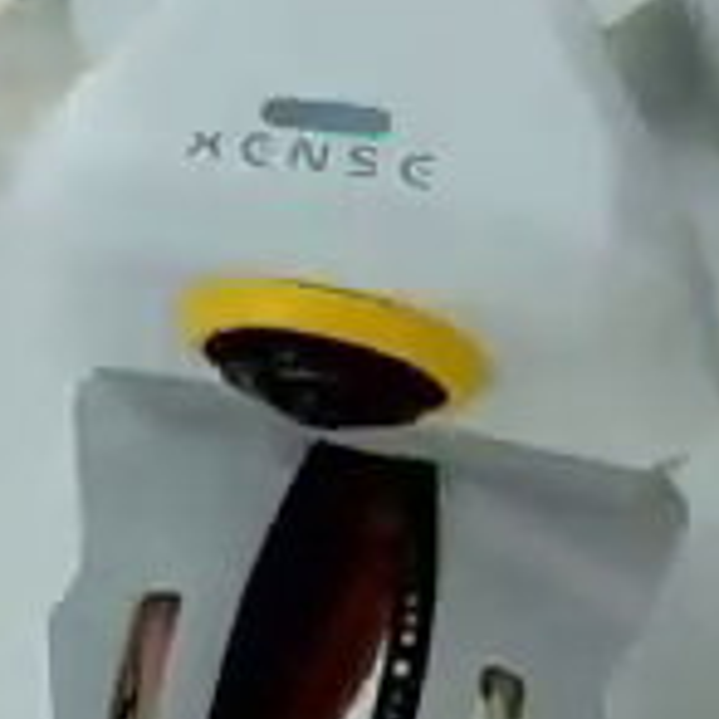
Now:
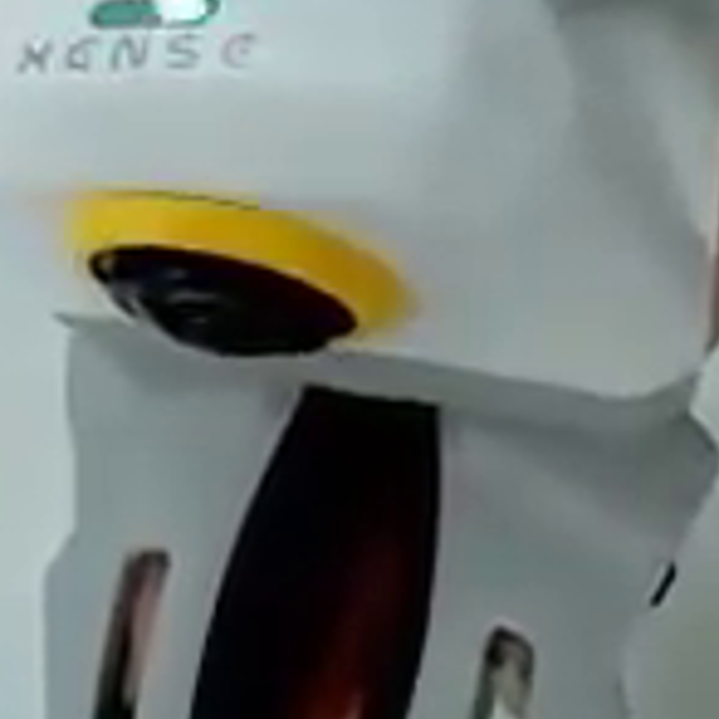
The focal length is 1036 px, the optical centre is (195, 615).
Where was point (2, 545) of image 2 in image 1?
out of view
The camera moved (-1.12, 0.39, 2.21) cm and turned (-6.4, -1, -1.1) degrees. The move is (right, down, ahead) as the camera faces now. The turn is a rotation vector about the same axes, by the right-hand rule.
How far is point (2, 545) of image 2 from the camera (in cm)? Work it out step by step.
In image 1: out of view, so can't triangulate
Depth ≈ 34.2 cm
